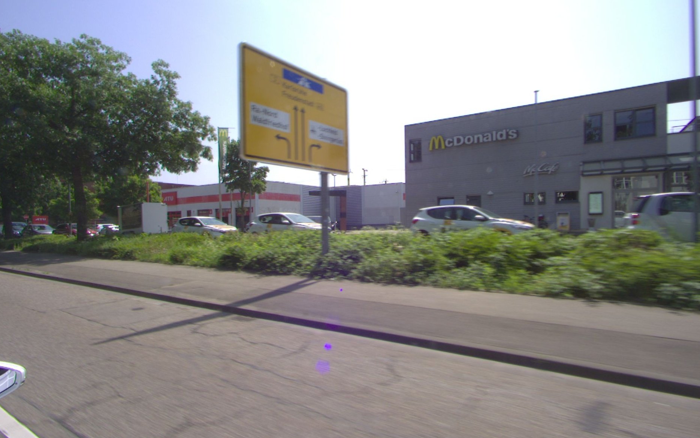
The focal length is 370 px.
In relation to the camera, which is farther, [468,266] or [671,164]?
[671,164]

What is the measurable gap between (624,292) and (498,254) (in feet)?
8.10

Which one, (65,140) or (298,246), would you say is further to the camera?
(65,140)

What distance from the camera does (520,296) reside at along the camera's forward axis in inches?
266

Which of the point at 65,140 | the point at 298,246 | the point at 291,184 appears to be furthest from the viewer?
the point at 291,184

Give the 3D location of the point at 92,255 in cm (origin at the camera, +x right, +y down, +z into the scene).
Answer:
(-1171, 157, 1676)

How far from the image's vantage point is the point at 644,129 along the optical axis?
24.4 meters

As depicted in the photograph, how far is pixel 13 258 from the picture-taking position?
54.5 ft

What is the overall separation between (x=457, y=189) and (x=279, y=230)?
14570mm

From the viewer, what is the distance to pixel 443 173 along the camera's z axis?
2616cm

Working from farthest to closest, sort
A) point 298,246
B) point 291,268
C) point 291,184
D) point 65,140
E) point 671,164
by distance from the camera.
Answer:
point 291,184, point 65,140, point 671,164, point 298,246, point 291,268

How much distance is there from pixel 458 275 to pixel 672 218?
5.55 meters

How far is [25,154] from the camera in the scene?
19.5m

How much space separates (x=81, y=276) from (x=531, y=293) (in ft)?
39.4

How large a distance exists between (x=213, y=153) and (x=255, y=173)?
42.2 feet

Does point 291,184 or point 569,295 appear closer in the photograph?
point 569,295

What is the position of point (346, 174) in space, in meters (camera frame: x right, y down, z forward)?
(-0.09, -1.17, 10.24)

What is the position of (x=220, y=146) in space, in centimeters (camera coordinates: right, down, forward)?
(-1122, -604, 3214)

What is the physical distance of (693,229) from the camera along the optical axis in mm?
8597

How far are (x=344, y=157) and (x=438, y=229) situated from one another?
4252mm

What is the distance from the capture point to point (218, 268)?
38.1 feet

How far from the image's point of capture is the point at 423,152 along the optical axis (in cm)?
2696

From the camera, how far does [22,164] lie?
22175mm
